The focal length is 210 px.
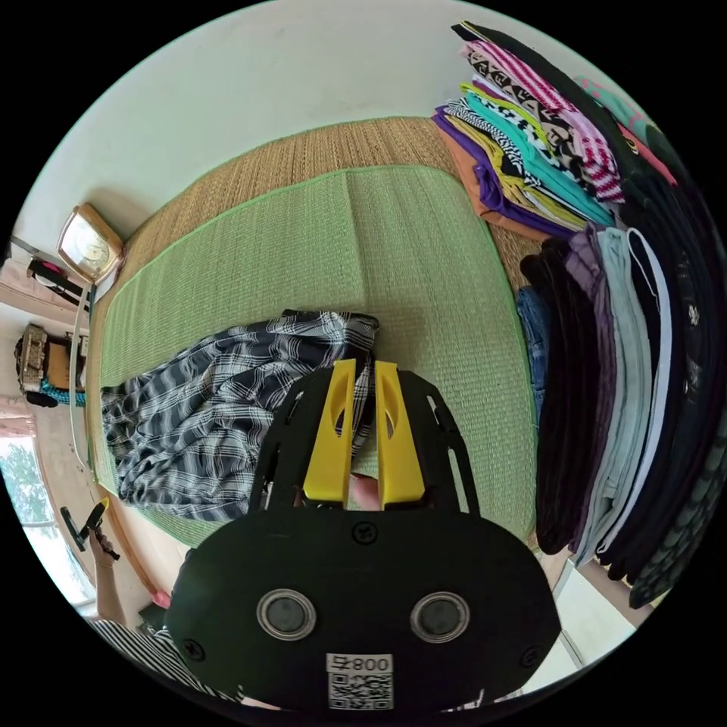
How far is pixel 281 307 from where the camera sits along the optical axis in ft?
0.776

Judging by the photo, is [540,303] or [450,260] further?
[450,260]

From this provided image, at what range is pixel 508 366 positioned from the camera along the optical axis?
0.659 feet

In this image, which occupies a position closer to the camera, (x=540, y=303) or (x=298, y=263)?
(x=540, y=303)

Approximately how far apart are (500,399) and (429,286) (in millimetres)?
146

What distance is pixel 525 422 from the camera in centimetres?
19.2

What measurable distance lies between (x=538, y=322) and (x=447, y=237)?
14.7cm

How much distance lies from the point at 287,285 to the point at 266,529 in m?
0.253

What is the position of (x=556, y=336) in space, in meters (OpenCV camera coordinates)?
(0.168, -0.029, 0.142)

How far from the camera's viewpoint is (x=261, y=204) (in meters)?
0.258

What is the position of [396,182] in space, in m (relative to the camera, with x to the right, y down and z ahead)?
(0.042, -0.271, 0.235)

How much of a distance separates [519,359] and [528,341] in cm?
2.3

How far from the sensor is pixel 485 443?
19.6 centimetres

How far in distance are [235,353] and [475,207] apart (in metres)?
0.343

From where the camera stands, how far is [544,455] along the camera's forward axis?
158 mm

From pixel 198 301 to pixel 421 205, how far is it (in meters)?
0.356

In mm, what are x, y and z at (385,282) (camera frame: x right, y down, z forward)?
(20, -97, 225)

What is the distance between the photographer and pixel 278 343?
0.212m

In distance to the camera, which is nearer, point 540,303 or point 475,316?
point 540,303

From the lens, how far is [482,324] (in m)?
0.209

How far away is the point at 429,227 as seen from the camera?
0.738 feet
